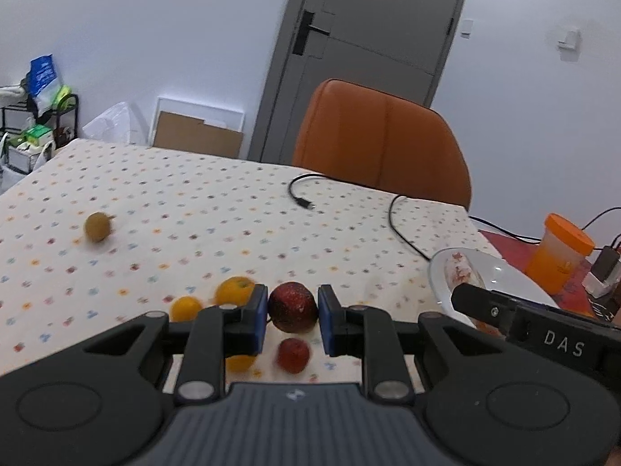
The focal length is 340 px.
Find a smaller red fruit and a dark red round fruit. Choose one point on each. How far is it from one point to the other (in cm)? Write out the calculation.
Smaller red fruit: pixel (294, 356), depth ≈ 20.8 cm
Dark red round fruit: pixel (292, 308), depth ≈ 13.1 cm
Difference in the image plane ≈ 5.7 cm
Depth difference = 20.8 - 13.1 = 7.7 cm
Straight-line distance = sqrt(difference in the image plane^2 + depth difference^2) = sqrt(5.7^2 + 7.7^2) = 9.6 cm
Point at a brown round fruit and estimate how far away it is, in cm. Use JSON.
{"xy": [97, 227], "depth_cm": 26.2}
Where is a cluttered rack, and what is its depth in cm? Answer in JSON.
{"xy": [29, 125], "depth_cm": 131.0}
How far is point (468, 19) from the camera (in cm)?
136.1
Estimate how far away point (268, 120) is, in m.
1.66
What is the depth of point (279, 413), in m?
0.05
